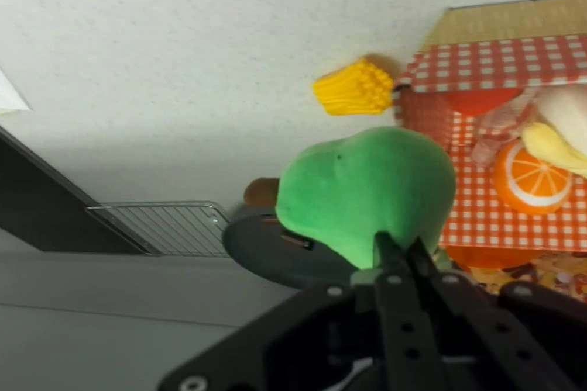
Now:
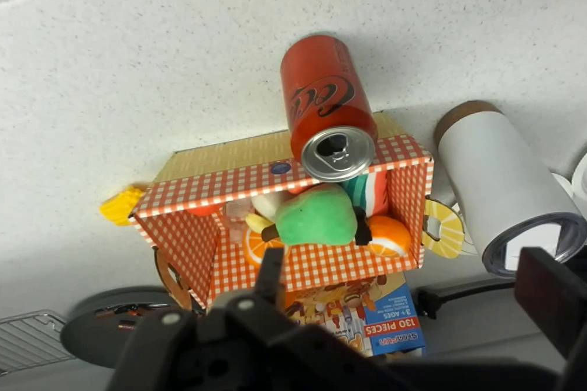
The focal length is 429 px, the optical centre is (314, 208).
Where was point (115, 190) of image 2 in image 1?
[339, 62]
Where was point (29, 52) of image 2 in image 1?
out of view
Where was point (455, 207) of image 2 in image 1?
out of view
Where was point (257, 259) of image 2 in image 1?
[521, 194]
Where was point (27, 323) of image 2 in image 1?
[191, 212]
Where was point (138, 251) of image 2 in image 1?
hidden
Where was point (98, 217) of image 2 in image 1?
[302, 99]
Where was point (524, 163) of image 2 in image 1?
out of view
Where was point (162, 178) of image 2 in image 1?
[441, 40]
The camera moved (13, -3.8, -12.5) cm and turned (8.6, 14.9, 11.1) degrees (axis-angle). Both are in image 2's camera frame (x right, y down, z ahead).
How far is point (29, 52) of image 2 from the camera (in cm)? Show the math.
In image 1: out of view, so can't triangulate
Depth by eye ≈ 35.0 cm
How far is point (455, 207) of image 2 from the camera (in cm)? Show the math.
In image 1: out of view, so can't triangulate
Depth by eye ≈ 53.3 cm
